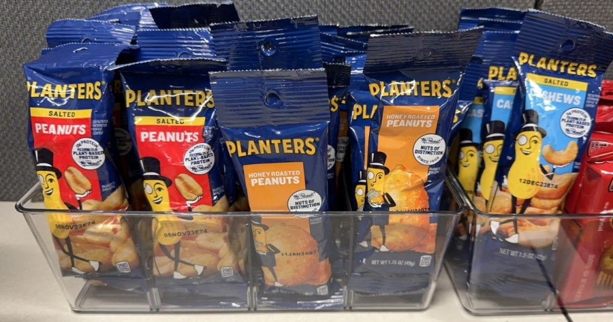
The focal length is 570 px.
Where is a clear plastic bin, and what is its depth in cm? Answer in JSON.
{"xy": [234, 289], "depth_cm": 37.0}
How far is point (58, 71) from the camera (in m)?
0.350
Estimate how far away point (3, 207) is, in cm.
49.5
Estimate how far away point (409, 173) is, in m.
0.357
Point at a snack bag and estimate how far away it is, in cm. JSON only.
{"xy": [406, 156], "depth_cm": 35.4}
